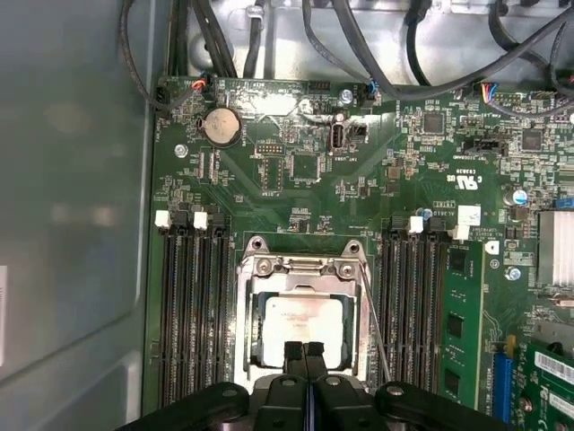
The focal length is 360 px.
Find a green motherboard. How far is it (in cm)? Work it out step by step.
Location: (441, 183)
Edge pixels: (150, 245), (537, 247)
Size in pixels = √((537 - 150)² + (247 - 245)²) = 387 px
True size ≈ 22.5 cm
Depth = focal length × true size / size in pixels = 360 × 22.5 / 387 = 20.9 cm
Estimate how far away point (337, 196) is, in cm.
20.6
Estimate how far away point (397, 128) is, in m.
0.21
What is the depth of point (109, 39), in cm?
15.8
